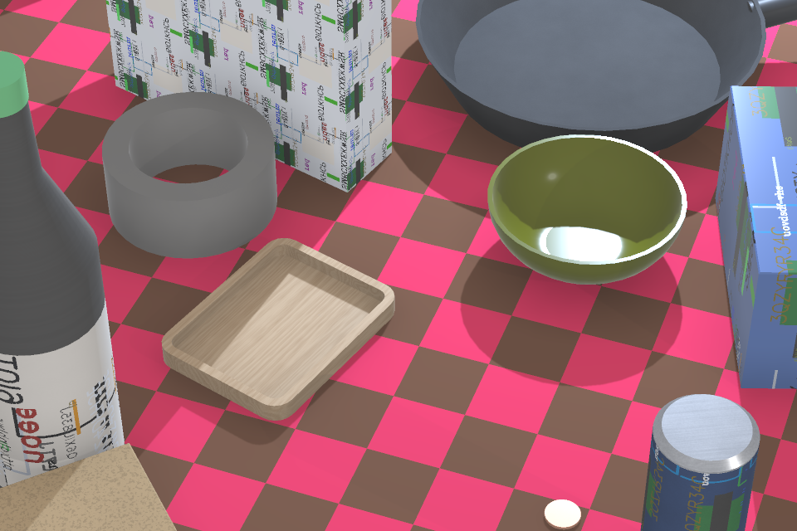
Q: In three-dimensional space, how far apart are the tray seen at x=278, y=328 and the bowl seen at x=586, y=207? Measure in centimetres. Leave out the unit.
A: 22
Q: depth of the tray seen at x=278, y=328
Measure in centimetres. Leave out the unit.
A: 128
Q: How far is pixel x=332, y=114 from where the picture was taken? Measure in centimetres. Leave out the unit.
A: 134
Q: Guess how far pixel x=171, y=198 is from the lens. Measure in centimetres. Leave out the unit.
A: 130
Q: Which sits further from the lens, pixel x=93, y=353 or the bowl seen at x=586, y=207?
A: bowl seen at x=586, y=207
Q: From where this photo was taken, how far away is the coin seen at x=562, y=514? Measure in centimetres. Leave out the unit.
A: 117
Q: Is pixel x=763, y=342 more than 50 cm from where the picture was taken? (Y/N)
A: Y.
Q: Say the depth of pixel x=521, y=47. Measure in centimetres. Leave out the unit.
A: 149
